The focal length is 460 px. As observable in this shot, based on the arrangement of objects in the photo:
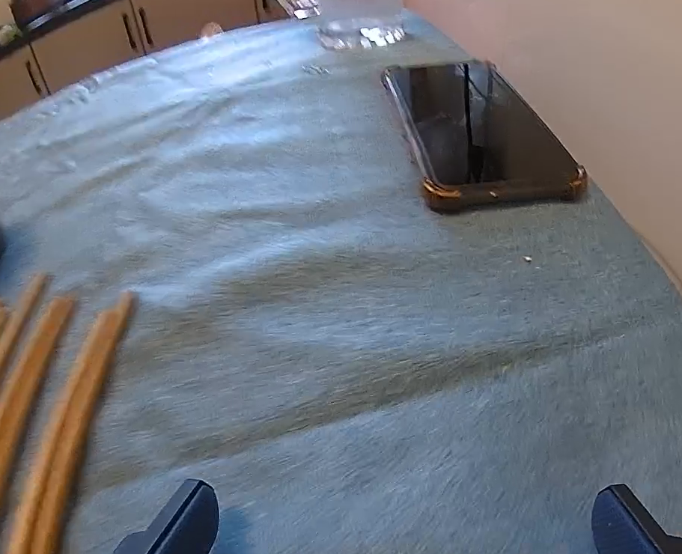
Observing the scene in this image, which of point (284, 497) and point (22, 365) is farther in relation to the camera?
point (22, 365)

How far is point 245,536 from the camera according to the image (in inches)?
4.32

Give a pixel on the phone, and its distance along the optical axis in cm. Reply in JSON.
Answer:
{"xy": [480, 136], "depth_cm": 22.3}

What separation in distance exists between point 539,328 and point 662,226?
238 millimetres

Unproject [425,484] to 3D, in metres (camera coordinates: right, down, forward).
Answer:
(0.022, 0.056, 0.114)

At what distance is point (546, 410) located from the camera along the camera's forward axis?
0.405 feet

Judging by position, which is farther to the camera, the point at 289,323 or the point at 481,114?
the point at 481,114

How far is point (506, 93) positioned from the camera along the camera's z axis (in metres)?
0.255

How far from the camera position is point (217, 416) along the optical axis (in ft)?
0.455

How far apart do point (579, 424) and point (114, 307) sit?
0.184 m

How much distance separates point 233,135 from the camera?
0.272 meters

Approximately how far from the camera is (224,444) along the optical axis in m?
0.131

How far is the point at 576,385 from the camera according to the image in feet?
0.418

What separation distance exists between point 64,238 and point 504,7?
0.513 m

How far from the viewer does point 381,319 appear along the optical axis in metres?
0.157

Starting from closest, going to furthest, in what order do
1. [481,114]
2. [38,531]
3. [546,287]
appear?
[38,531]
[546,287]
[481,114]

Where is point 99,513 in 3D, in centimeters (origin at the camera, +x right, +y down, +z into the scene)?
(-8.1, 7.0, 11.8)

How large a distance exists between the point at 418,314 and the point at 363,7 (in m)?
0.322
